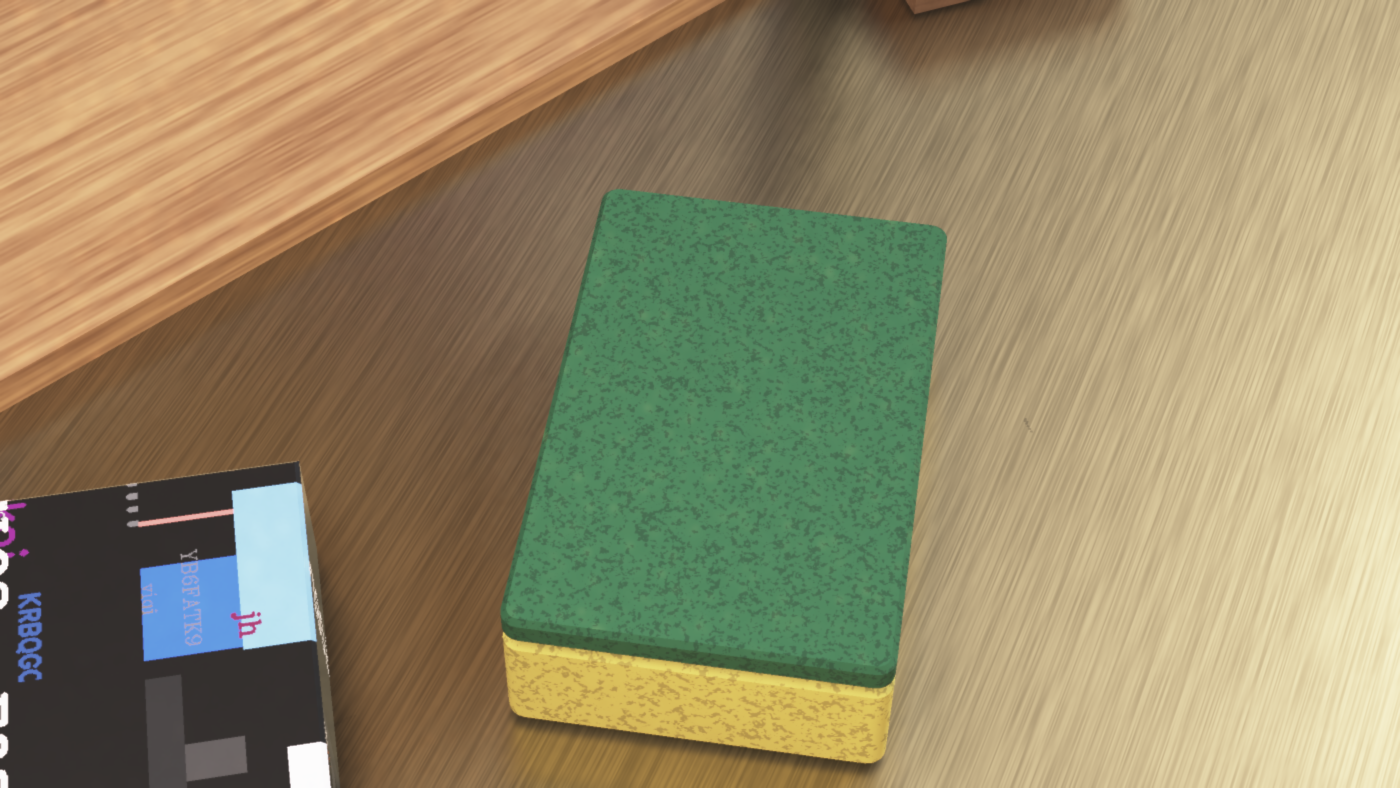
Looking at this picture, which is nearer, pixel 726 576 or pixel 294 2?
pixel 726 576

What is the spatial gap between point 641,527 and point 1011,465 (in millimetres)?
84

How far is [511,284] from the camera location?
473mm

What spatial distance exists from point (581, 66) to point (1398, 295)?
17.5 cm

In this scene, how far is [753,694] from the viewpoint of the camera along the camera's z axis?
1.281 feet

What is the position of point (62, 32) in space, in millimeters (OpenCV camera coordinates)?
(-136, -77, 507)

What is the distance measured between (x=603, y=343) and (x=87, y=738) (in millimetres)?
113

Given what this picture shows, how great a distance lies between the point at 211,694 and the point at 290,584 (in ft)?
0.078

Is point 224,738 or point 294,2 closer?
point 224,738

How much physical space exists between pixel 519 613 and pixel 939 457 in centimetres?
9.8

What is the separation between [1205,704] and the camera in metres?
0.412

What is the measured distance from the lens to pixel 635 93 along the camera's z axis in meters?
0.508

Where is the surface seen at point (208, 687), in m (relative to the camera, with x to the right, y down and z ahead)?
(-0.079, 0.047, 0.380)

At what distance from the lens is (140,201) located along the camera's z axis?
0.475 metres

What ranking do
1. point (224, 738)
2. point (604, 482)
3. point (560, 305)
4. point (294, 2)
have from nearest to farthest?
point (224, 738) → point (604, 482) → point (560, 305) → point (294, 2)

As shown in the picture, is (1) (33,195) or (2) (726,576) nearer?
(2) (726,576)

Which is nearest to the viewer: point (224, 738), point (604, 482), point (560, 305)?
point (224, 738)

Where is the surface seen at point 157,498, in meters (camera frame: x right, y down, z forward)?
(-0.092, 0.018, 0.404)

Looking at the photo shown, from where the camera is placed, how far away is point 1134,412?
453mm

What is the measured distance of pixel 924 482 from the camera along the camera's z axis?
0.442 metres

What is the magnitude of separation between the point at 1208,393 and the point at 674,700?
129 millimetres

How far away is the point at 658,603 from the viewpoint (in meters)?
0.388

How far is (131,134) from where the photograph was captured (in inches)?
19.19
